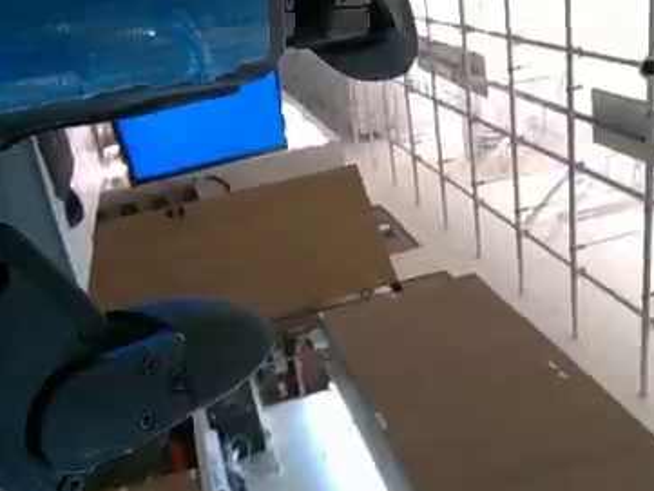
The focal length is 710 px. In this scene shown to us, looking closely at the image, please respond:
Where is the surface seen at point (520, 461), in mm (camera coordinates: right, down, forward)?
(658, 733, 2503)

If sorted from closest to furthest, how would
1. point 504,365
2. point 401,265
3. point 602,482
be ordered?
1. point 602,482
2. point 504,365
3. point 401,265

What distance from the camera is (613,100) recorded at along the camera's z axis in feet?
10.05

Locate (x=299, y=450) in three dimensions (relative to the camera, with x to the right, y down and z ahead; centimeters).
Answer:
(-12.4, 90.8, 320.9)

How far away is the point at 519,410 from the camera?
2721 millimetres

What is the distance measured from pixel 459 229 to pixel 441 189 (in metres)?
0.35

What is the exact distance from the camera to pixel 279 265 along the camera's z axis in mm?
4102

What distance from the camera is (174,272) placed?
412.8 centimetres

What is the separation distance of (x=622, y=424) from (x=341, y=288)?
1.71m

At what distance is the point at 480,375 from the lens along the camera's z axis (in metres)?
2.93

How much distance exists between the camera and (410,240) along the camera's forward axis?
4.53 m

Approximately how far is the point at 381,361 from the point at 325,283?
94.6 cm

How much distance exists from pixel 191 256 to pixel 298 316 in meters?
0.86

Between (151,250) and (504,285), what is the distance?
2075mm

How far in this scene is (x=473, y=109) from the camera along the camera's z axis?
13.974 ft

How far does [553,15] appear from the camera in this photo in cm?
334.3

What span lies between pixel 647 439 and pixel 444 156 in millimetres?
2544

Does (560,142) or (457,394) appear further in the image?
(560,142)

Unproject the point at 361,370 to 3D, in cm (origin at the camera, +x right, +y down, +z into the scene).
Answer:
(14.3, 52.8, 306.5)

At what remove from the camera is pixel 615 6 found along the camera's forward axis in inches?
116.05

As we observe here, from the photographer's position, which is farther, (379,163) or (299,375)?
(379,163)

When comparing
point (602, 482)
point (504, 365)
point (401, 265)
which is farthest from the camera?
point (401, 265)
